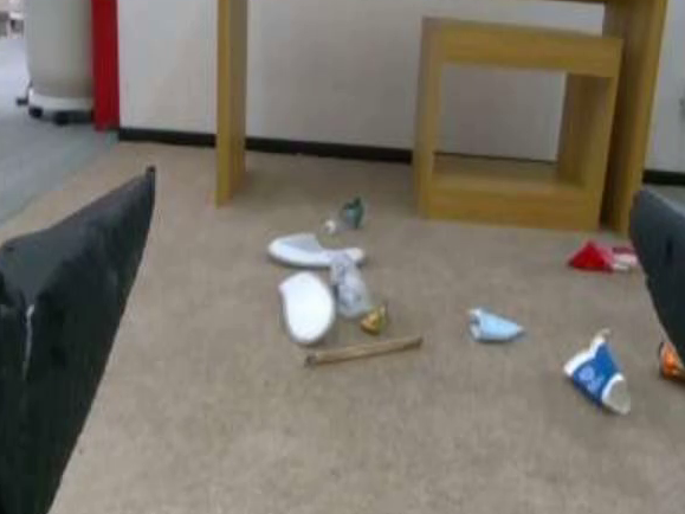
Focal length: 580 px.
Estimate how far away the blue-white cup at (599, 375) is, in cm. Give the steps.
Actual size ≈ 8.5 cm
Edge pixels: (574, 384), (621, 369)
Size in pixels = √((621 − 574)² + (384 − 369)²) = 49 px
Distance = focal length × actual size ÷ size in pixels = 580 × 8.5 ÷ 49 = 100.6 cm
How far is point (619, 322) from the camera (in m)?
1.331
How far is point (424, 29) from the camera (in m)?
1.996
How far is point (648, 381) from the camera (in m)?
1.128
